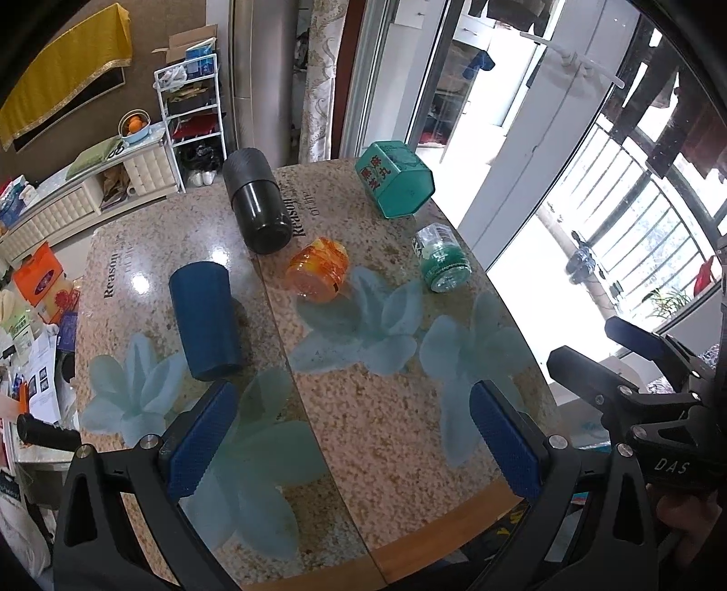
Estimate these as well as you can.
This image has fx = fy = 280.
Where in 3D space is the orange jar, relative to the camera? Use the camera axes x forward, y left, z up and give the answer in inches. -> (11.5, 1.6, 1.4)
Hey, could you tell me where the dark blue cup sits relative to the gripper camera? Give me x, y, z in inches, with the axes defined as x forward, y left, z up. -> (9.8, 6.0, -0.6)
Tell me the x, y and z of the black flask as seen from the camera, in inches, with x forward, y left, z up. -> (12.9, 5.1, 5.2)
